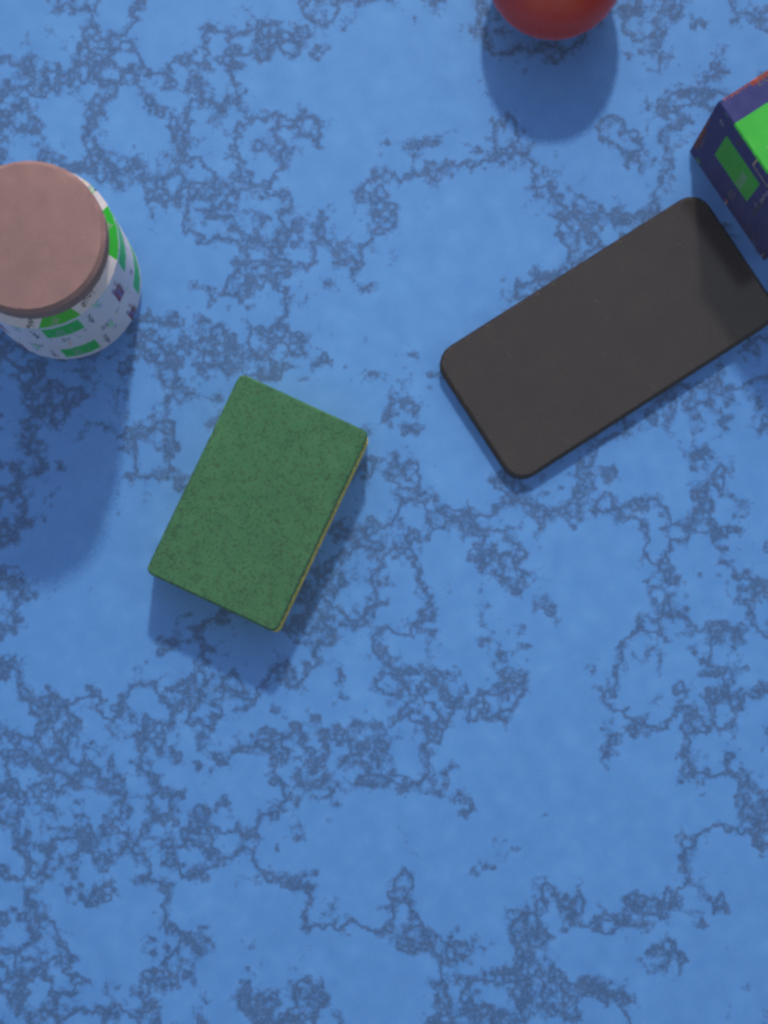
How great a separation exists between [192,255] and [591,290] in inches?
8.03

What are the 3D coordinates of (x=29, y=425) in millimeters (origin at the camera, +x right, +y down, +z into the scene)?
(-180, -44, 928)

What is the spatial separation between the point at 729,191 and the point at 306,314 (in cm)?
22.2

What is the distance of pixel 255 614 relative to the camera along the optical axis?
2.926 feet

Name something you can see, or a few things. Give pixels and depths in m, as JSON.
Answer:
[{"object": "sponge", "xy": [259, 503], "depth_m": 0.897}]

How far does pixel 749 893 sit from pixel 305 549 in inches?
10.94

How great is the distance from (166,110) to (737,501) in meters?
0.354

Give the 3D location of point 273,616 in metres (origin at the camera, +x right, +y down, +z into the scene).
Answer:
(-0.054, 0.051, 0.892)

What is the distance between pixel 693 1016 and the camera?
0.901 metres

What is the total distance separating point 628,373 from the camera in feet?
3.026

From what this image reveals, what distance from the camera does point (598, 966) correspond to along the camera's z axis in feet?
2.965

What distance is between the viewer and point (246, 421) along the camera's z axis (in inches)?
35.45

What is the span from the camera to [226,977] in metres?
0.903

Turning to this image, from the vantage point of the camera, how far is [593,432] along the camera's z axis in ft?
3.018

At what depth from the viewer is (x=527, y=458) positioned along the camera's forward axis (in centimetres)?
91.8
